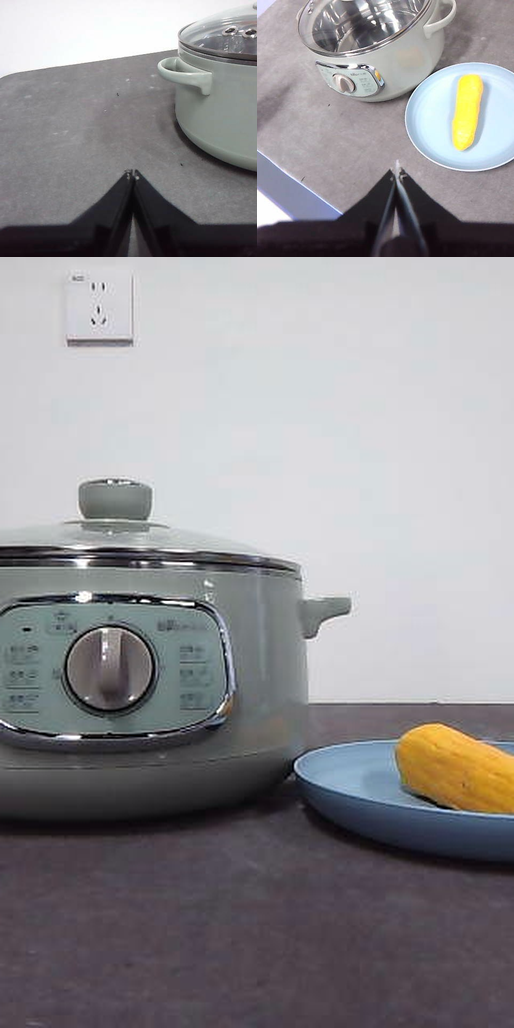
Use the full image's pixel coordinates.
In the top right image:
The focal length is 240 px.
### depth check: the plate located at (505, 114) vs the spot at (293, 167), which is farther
The spot at (293, 167).

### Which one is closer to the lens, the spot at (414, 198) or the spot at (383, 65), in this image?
The spot at (414, 198).

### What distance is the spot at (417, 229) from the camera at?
~7.7 centimeters.

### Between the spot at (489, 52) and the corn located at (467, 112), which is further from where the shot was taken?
The spot at (489, 52).

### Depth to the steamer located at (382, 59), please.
~36.1 centimeters.

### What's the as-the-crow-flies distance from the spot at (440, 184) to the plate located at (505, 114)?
~15.0 centimeters.

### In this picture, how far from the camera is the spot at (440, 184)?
~35.7 centimeters.

